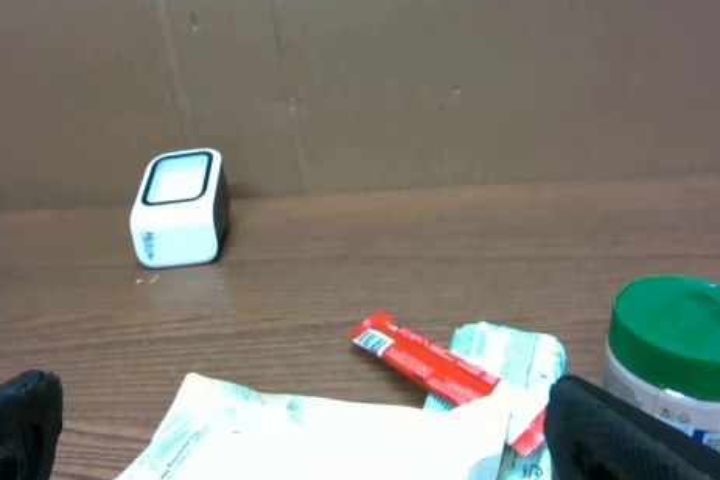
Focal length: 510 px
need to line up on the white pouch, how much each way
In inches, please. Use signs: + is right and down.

[0.4, 5.7]

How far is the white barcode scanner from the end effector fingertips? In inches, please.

17.5

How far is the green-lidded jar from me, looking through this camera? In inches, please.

8.1

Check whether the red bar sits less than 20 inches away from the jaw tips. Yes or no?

yes

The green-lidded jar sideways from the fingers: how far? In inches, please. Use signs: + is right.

6.2

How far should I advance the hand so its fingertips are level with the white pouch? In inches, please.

4.6

